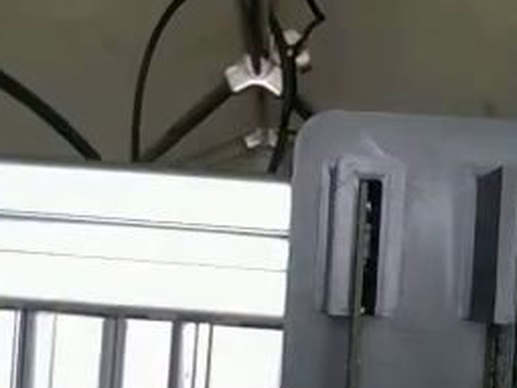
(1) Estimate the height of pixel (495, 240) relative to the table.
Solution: 2.7 centimeters
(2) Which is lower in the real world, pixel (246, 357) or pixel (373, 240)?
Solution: Pixel (246, 357)
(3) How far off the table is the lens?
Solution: 20.5 centimeters
